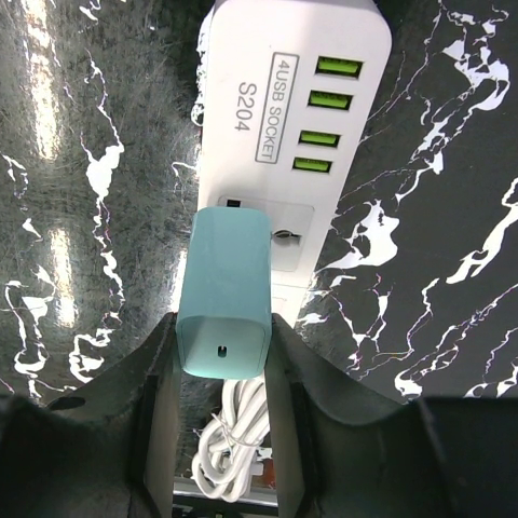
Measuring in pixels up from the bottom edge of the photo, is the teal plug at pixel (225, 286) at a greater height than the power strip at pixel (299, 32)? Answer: no
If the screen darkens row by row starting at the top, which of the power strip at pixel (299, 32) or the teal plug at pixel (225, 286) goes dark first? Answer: the power strip
